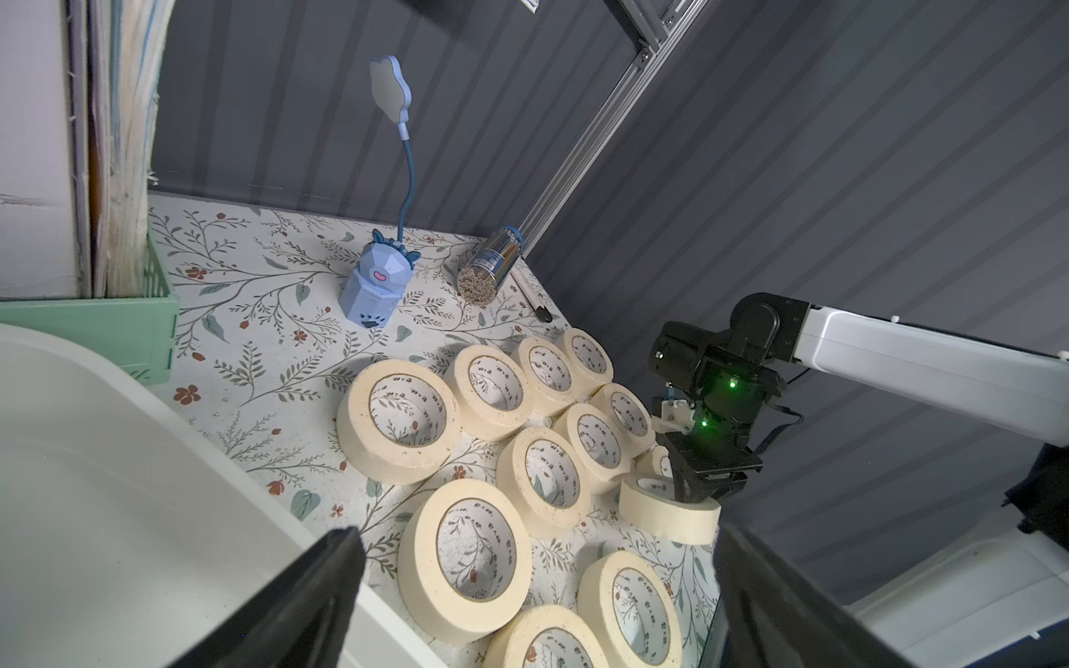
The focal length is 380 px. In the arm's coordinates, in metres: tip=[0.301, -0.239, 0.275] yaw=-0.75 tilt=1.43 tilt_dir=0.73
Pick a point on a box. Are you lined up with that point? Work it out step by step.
Box: at (116, 462)
Spot straight below the gripper: below the image
Error right in the image ~ -0.158 m
Error up in the image ~ 0.093 m
Image right, in the arm's axes = (cos(yaw), sin(yaw)) = (cos(-0.75), sin(-0.75)) = (0.732, -0.682)
Image up, in the arm's axes = (-sin(yaw), cos(yaw)) = (0.682, 0.732)
Move = error right * image right + error up * image up = -0.158 * (0.732, -0.682) + 0.093 * (0.682, 0.732) = (-0.052, 0.176) m
Goal = tip + move = (0.301, -0.239) + (-0.052, 0.176) = (0.249, -0.063) m
Length of the move = sqrt((-0.052)**2 + 0.176**2) = 0.184 m
Lined up (within 0.02 m)? 0.184 >= 0.02, so no
